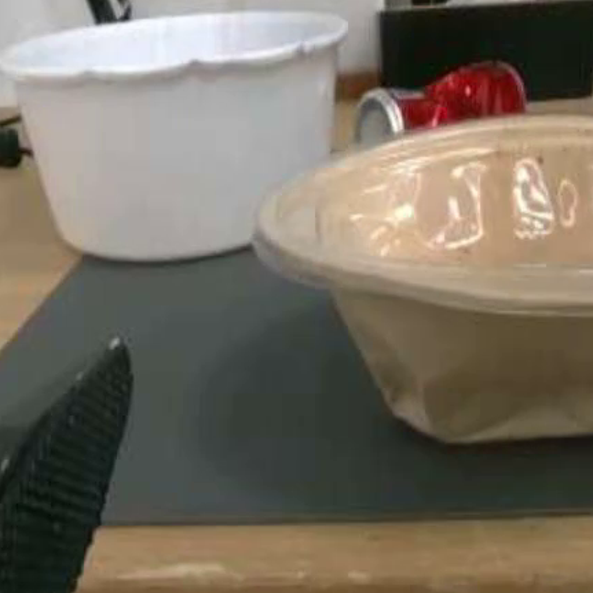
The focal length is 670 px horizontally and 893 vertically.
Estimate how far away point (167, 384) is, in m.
0.299
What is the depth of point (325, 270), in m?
0.204
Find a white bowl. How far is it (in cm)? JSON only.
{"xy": [167, 123], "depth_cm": 36.5}
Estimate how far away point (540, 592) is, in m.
0.204
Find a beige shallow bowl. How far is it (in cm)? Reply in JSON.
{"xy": [460, 311], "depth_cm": 20.0}
